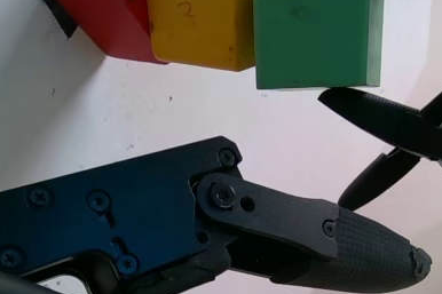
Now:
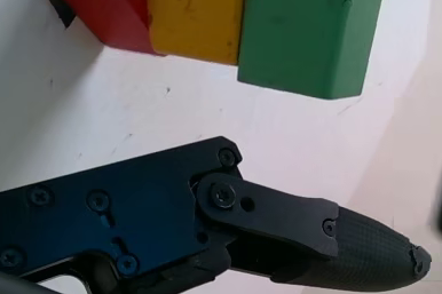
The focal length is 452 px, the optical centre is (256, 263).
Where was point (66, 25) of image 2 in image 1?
[68, 36]
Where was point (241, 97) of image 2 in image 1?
[243, 105]
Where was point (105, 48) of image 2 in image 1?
[107, 58]
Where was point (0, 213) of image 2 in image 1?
on the gripper
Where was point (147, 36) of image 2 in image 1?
[148, 44]
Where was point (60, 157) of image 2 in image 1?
[61, 166]
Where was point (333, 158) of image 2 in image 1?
[337, 165]
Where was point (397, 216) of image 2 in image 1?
[403, 223]
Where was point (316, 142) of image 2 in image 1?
[320, 149]
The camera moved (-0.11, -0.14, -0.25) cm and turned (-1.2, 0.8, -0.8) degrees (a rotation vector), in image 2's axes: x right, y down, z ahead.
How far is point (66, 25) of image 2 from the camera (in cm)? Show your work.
Match in image 1: (68, 36)
Lens distortion: small
Corrected for the turn = (68, 36) rotated by (1.2, -0.8, 0.8) degrees = (62, 20)
Parallax in y = 20 - 25 = -5 px, too small to triangulate
Estimated depth ≈ 21.9 cm
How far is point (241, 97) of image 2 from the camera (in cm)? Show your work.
Match in image 1: (243, 105)
Lens distortion: small
Corrected for the turn = (243, 105) rotated by (1.2, -0.8, 0.8) degrees = (239, 94)
Parallax in y = 94 - 97 = -3 px, too small to triangulate
Estimated depth ≈ 39.2 cm
